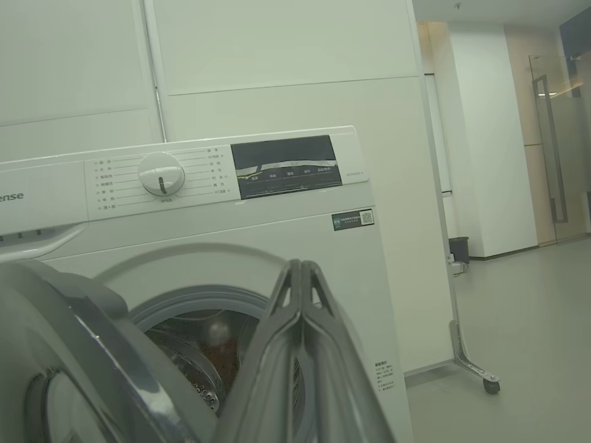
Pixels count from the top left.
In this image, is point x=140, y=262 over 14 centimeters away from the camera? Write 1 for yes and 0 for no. 1
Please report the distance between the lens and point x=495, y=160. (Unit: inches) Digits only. 106.4
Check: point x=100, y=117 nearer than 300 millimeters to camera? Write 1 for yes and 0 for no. 0
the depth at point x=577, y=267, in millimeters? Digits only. 2053
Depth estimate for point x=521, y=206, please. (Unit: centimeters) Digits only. 274.3
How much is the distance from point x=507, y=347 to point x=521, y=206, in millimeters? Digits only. 2085
